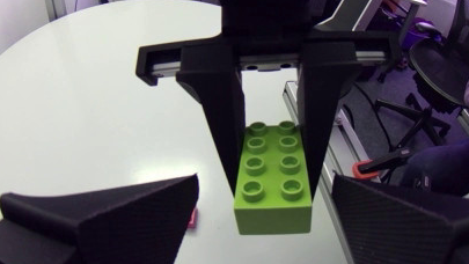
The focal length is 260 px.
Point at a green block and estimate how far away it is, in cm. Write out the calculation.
Pixel: (275, 174)
Edges: (237, 179), (307, 177)
Span in the image = √((307 - 237)² + (179 - 177)²) = 70 px
Actual span ≈ 3.0 cm
Distance from the camera = focal length · actual span / span in the image = 260 · 3.0 / 70 = 11.1 cm
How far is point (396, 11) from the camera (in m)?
1.660
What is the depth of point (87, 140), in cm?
36.7
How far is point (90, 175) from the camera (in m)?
0.327
